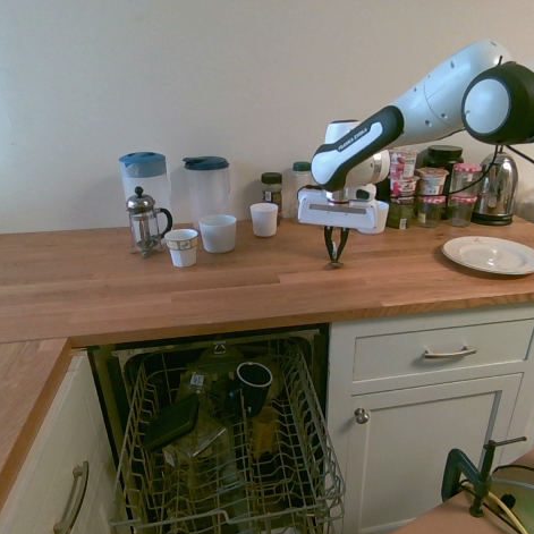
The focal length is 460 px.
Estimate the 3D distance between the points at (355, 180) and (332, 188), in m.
0.05
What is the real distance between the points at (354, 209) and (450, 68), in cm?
43.7
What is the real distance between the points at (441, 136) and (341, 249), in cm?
43.4
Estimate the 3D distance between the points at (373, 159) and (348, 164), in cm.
9.8
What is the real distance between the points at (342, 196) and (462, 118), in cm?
37.3
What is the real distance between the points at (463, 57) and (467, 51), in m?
0.01
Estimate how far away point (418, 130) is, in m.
0.78
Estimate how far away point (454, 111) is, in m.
0.73
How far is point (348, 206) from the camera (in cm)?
110.2
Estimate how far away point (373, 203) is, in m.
1.08
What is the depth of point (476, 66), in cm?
67.2
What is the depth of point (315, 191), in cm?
111.9
